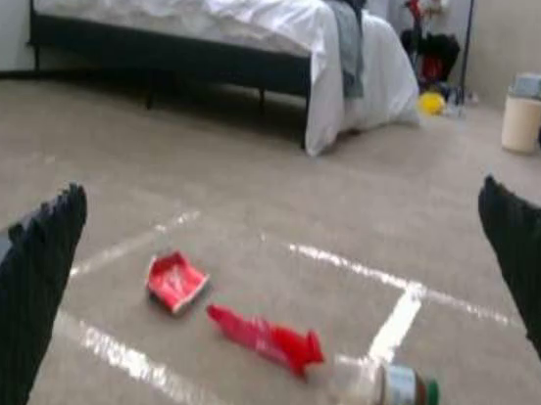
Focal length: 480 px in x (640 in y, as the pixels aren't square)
Which has more distance from the camera: the spot at pixel (472,22) or the spot at pixel (47,105)? Answer in a sentence.
The spot at pixel (472,22) is more distant.

Which has more distance from the camera: the spot at pixel (249,14) or the spot at pixel (325,295)? Answer in a sentence.
The spot at pixel (249,14) is more distant.

Which has more distance from the camera: the spot at pixel (249,300) or the spot at pixel (316,45)? Answer in a sentence.
The spot at pixel (316,45) is more distant.

Guess how far the spot at pixel (227,118) is from the lens. No need to be exact. Tell me briefly.
Depth: 270 cm.

How far do you reckon the spot at pixel (316,45) is from the spot at pixel (249,300)? No need to be exact. Tell me briefly.
Looks like 139 cm.

Estimate the distance that separates the spot at pixel (472,22) and the spot at pixel (227,118). No need to be exact. Tell me briefly.
Best guess: 391 cm.

